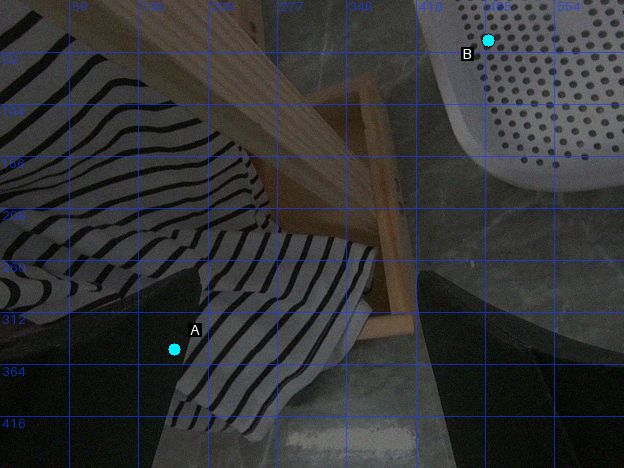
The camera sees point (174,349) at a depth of 4.9 in.
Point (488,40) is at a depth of 14.4 in.
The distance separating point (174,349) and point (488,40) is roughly 15.4 in.
